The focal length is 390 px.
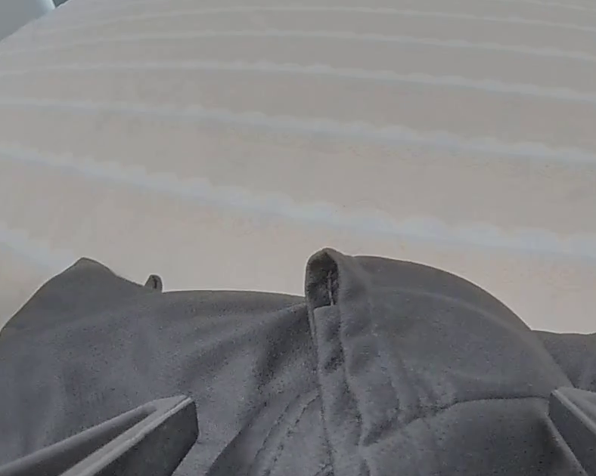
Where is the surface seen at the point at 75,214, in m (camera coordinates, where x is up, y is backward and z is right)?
(0.014, -0.258, -0.155)

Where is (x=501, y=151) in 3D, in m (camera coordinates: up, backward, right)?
(0.053, -0.219, 0.126)

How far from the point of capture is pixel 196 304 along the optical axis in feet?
0.507

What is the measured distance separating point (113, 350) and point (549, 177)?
0.236m

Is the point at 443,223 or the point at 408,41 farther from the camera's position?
the point at 408,41

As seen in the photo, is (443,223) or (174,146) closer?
(443,223)

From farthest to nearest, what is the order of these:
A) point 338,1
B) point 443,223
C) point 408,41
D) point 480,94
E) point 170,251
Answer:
point 338,1
point 408,41
point 480,94
point 170,251
point 443,223

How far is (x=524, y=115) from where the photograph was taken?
0.781ft

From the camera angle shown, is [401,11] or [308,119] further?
[401,11]

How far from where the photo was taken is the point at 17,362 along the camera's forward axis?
14.0cm

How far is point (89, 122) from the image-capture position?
34.0cm

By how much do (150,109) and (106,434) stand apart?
0.310m

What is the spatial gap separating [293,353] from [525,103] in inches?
9.72

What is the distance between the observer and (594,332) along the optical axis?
5.54 inches

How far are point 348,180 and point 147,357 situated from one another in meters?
0.146

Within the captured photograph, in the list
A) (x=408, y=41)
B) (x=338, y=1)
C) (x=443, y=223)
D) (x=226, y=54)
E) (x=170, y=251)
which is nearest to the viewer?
(x=443, y=223)

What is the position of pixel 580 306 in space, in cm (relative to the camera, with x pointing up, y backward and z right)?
(-3.4, -14.9, 12.7)

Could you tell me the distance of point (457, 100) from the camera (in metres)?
0.261

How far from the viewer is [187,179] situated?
0.256 meters

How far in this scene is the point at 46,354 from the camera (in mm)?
139

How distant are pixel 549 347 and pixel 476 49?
287mm

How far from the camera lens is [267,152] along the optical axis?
259mm

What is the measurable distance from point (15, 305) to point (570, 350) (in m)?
0.288
